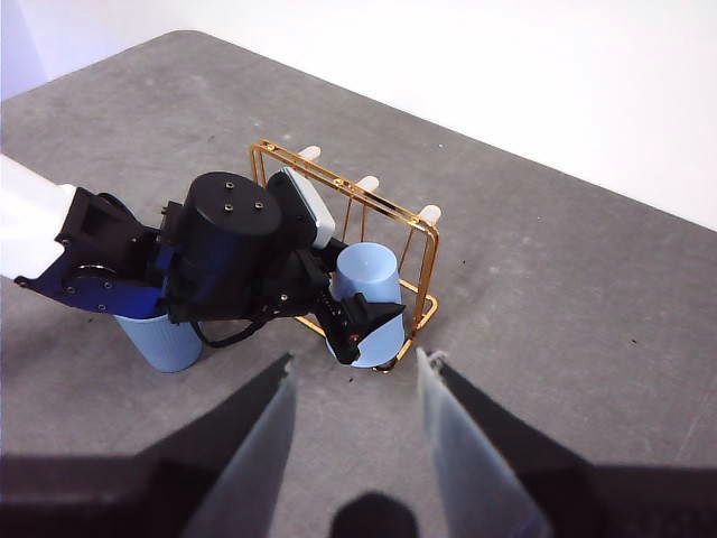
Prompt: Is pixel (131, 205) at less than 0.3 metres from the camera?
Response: No.

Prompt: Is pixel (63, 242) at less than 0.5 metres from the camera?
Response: Yes.

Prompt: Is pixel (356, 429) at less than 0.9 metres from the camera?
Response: Yes.

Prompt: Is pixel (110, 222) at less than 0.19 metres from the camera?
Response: No.

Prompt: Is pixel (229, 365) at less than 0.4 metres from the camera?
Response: No.

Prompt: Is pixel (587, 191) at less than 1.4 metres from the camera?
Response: Yes.

